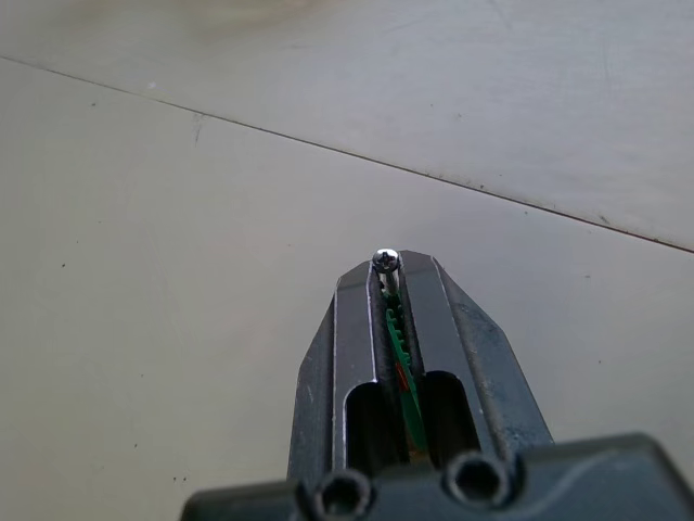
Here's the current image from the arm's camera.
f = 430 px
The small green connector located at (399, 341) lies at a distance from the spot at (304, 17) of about 18.6 centimetres.
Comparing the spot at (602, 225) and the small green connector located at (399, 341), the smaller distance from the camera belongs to the small green connector located at (399, 341).
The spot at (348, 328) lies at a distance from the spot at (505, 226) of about 7.9 centimetres.
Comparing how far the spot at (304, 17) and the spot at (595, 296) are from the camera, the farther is the spot at (304, 17).
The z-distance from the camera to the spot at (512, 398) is 5.9 centimetres.
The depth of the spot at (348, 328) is 7.3 centimetres.
